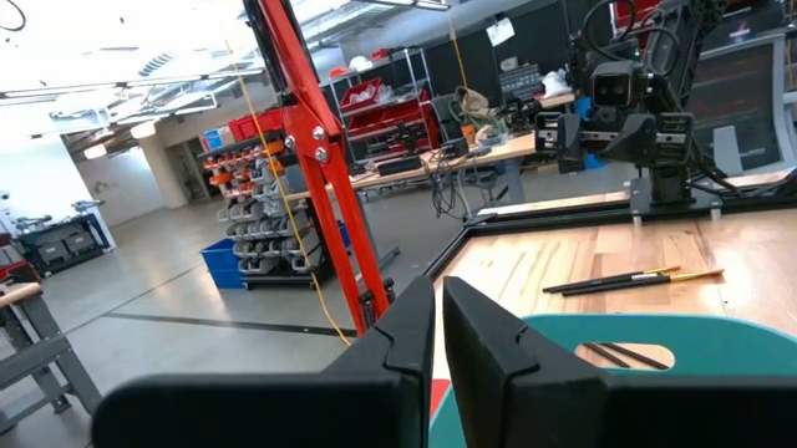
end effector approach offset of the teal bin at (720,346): 110mm
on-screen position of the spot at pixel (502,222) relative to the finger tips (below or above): Above
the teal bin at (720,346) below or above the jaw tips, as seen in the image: Below
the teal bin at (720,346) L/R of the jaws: Right
